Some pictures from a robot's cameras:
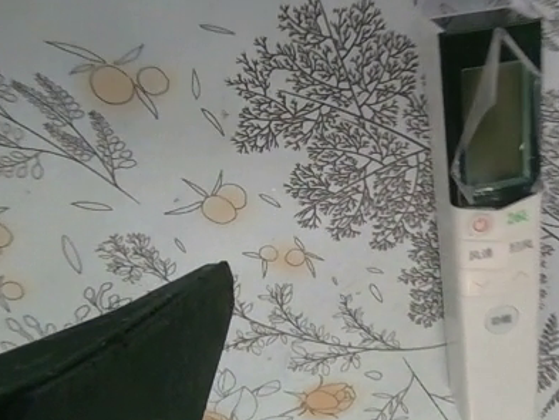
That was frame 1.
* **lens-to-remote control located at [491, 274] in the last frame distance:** 18.6 centimeters.
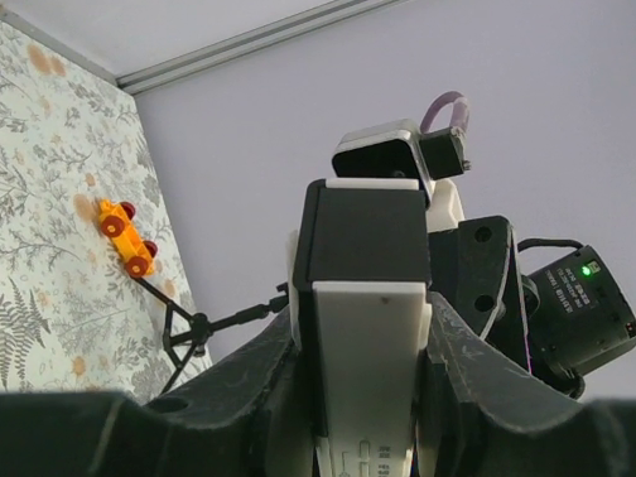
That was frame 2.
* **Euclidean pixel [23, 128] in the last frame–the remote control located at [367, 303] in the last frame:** 67.8 centimeters.
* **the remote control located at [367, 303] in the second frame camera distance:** 9.0 centimeters.
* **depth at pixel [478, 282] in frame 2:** 20.6 centimeters.
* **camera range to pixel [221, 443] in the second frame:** 4.5 centimeters.
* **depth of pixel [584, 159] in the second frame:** 85.8 centimeters.
